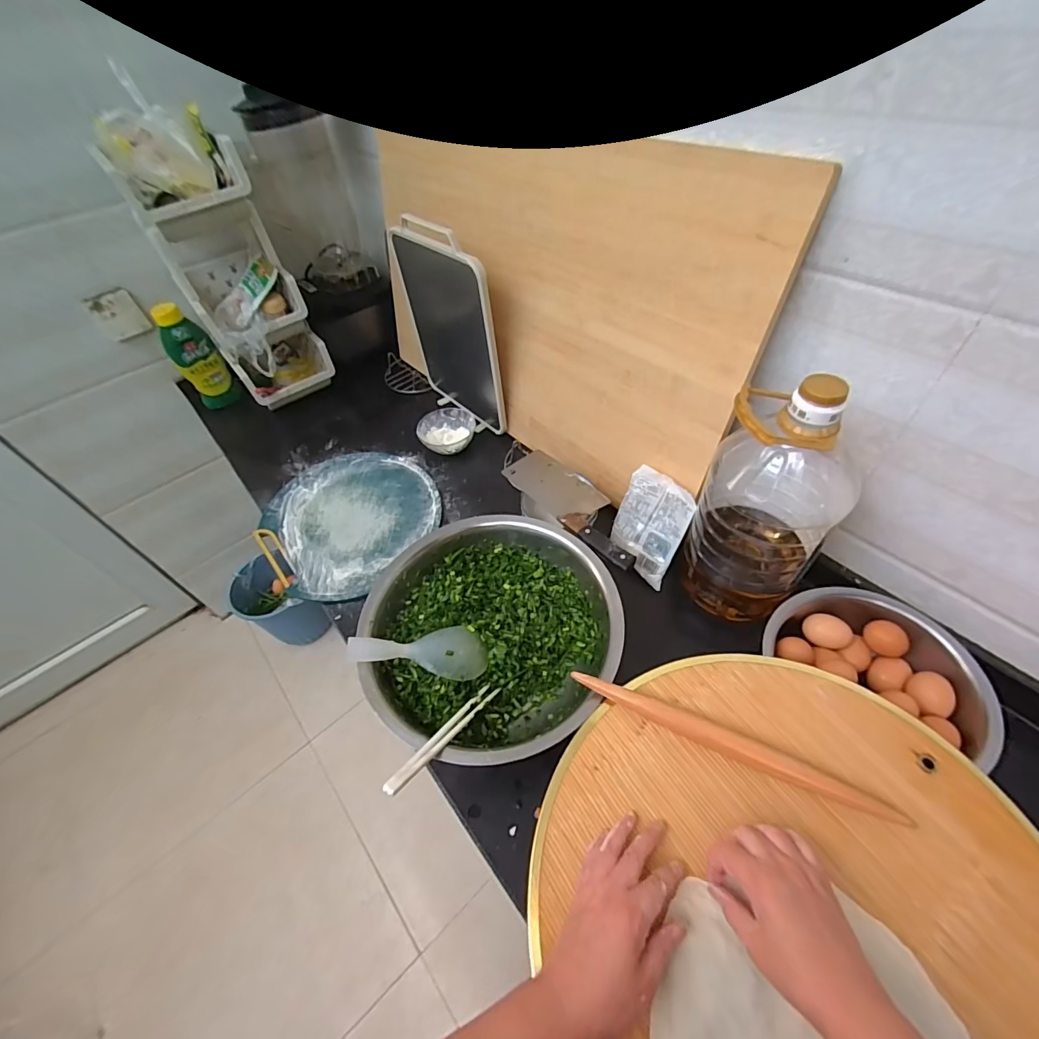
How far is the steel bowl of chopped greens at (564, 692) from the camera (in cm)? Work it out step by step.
Opposite edges: (357, 634), (625, 634)
Actual size ≈ 37.4 cm
Size in pixels = 625 - 357 = 268 px
Focal length ≈ 450 px
Depth = focal length × actual size / size in pixels = 450 × 37.4 / 268 = 62.8 cm
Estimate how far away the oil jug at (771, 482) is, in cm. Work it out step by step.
Opposite edges: (825, 373), (730, 621)
Actual size ≈ 33.3 cm
Size in pixels = √((825 - 730)² + (621 - 373)²) = 266 px
Depth = focal length × actual size / size in pixels = 450 × 33.3 / 266 = 56.3 cm
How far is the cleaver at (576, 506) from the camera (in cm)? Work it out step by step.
Opposite edges: (510, 483), (633, 554)
Actual size ≈ 22.9 cm
Size in pixels = √((633 - 510)² + (554 - 483)²) = 142 px
Depth = focal length × actual size / size in pixels = 450 × 22.9 / 142 = 72.6 cm
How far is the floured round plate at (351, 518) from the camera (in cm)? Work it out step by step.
Opposite edges: (262, 524), (440, 524)
Actual size ≈ 34.4 cm
Size in pixels = 440 - 262 = 178 px
Depth = focal length × actual size / size in pixels = 450 × 34.4 / 178 = 87.0 cm
